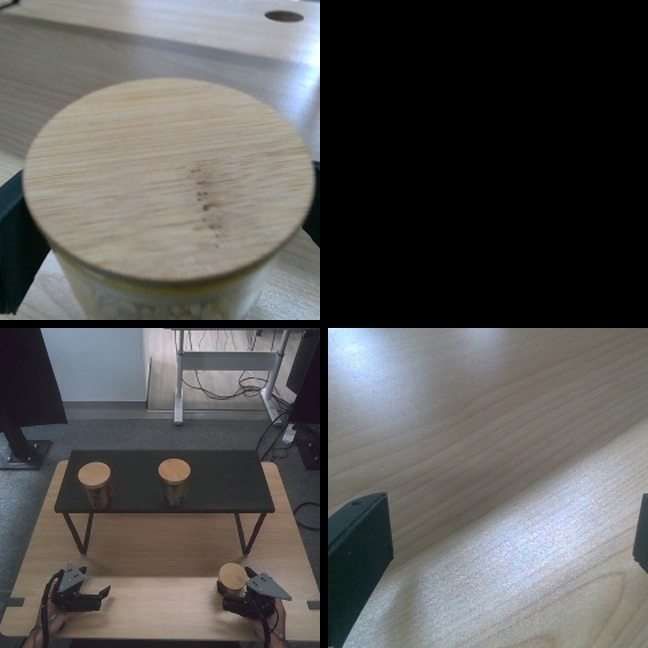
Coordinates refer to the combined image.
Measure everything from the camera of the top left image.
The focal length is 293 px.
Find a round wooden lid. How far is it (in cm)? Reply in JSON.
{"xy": [168, 179], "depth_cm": 6.4}
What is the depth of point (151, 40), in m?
0.332
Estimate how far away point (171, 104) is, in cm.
8.6
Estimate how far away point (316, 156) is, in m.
0.189
